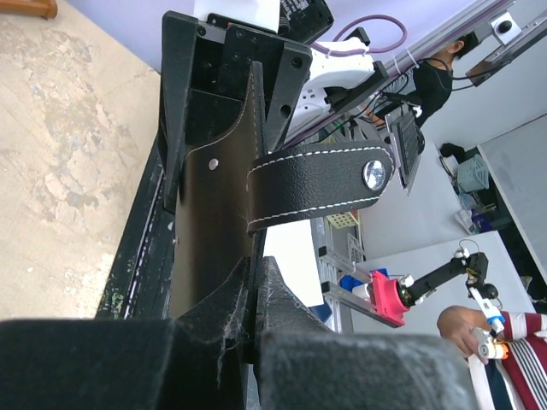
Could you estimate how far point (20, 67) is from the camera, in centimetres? 52.7 cm
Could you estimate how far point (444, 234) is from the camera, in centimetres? 268.0 cm
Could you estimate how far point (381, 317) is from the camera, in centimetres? 105.2 cm
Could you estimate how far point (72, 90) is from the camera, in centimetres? 58.2 cm
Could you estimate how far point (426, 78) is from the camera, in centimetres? 153.7 cm
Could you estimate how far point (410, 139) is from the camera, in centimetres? 87.6 cm
